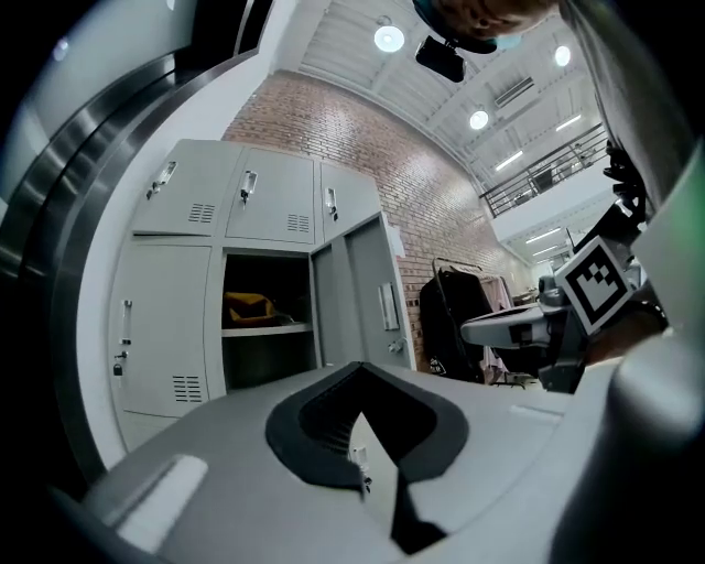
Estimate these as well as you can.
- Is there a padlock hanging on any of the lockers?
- Yes, there is.
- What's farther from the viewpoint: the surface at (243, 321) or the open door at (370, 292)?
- the surface at (243, 321)
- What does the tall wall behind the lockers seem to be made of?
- It seems to be made of brick.
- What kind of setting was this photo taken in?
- It was taken indoors, in a high-ceilinged room with a row of lockers and an upper level with a railing.
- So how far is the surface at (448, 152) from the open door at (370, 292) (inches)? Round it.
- approximately 227 in
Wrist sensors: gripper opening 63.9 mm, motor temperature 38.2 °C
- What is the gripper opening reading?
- The gripper opening reads 63.9 mm.
